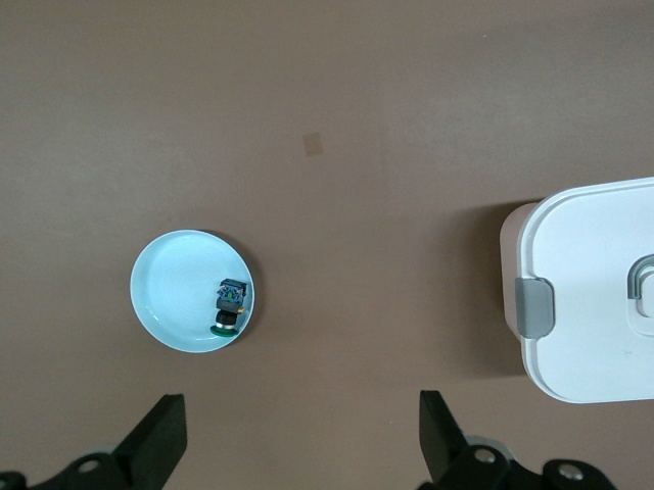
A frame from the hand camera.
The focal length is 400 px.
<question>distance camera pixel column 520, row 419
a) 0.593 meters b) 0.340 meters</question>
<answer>a</answer>
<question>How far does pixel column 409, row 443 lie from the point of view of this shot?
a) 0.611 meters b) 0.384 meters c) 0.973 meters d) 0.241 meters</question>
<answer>a</answer>
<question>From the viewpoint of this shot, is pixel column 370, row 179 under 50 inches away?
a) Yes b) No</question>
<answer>a</answer>
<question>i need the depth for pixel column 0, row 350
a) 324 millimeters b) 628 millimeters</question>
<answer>b</answer>
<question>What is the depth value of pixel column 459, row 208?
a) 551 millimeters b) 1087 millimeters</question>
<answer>a</answer>
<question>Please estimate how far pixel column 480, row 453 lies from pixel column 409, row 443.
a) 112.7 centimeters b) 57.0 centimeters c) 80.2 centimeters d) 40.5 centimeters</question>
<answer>b</answer>
